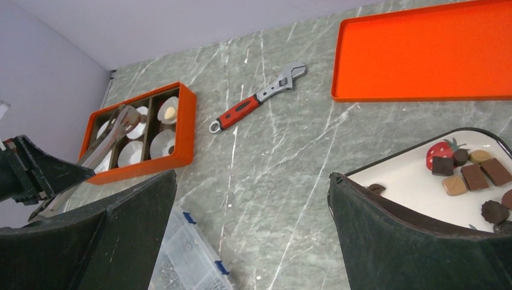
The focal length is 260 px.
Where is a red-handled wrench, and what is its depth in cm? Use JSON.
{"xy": [294, 70], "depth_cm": 57.4}
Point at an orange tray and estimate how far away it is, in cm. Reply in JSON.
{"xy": [429, 54], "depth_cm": 47.9}
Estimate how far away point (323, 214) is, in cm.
44.6
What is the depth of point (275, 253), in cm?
45.3
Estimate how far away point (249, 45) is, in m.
0.674
